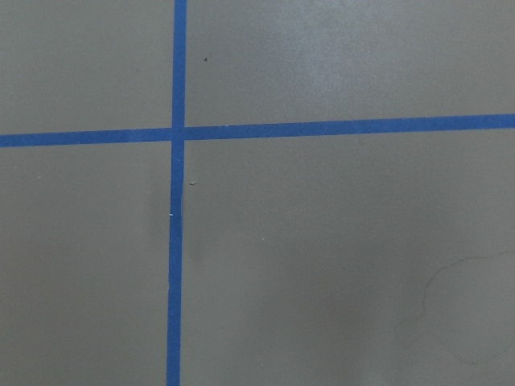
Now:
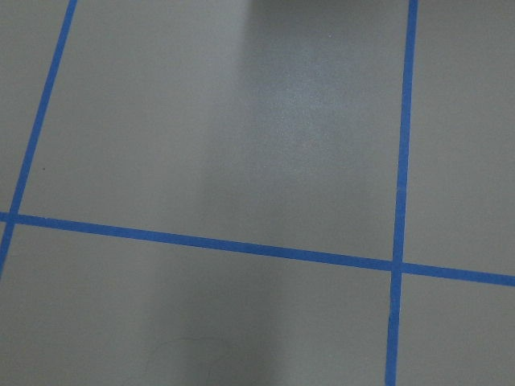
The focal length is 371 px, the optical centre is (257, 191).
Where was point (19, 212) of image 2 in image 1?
[186, 125]
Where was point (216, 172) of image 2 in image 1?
[462, 20]
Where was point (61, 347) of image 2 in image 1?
[293, 295]
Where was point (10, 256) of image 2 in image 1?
[190, 186]
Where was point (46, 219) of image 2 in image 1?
[227, 127]
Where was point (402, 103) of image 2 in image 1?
out of view
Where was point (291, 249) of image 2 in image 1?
out of view
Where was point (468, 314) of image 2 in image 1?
out of view
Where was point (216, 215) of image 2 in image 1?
[476, 80]
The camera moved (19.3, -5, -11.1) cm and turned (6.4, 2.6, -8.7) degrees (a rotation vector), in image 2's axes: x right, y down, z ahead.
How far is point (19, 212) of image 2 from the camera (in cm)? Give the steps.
Same point in image 1: (186, 125)
Lens distortion: small
Corrected for the turn = (186, 125) rotated by (-6.4, -2.6, 8.7) degrees = (177, 155)
Parallax in x = 177 - 19 = 158 px
Pixels from centre = 177 - 257 = -80 px
Depth = (focal length × move right - pixels from centre × move ahead) / parallax = (371 × 19.3 - (-80) × (-11.1)) / 158 = (7160.3 - 888) / 158 = 6272.3 / 158 = 39.7 cm
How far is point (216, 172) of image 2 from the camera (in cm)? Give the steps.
Same point in image 1: (462, 20)
Lens distortion: small
Corrected for the turn = (462, 20) rotated by (-6.4, -2.6, 8.7) degrees = (452, 100)
Parallax in x = 452 - 216 = 236 px
Pixels from centre = 452 - 257 = 195 px
Depth = (focal length × move right - pixels from centre × move ahead) / parallax = (371 × 19.3 - 195 × (-11.1)) / 236 = (7160.3 - (-2164.5)) / 236 = 9324.8 / 236 = 39.5 cm
